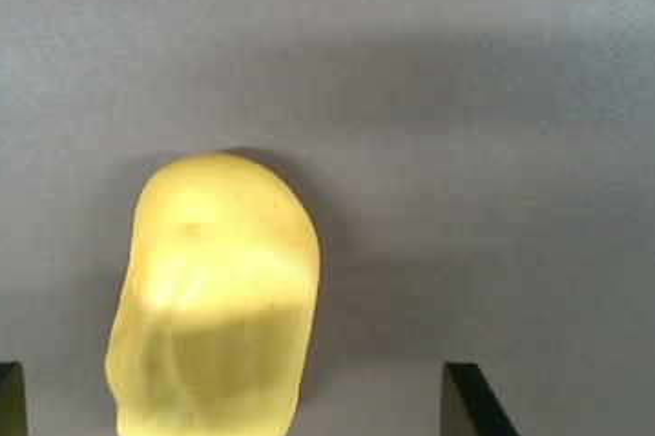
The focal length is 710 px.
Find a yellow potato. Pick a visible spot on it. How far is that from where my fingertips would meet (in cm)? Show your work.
Where the fingertips would meet: pixel (234, 410), depth ≈ 16.4 cm
Yellow potato: pixel (210, 331), depth ≈ 18.2 cm
Forward = object depth - fingertip depth = 18.2 - 16.4 = 1.8 cm
Right of the fingertips ≈ -0.7 cm
Down from the fingertips ≈ -1.4 cm
Straight-line distance = √(forward² + right² + down²) = √(1.8² + (-0.7)² + (-1.4)²) = 2.4 cm
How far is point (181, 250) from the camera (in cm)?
18.0
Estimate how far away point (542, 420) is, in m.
0.23
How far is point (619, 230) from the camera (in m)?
0.23
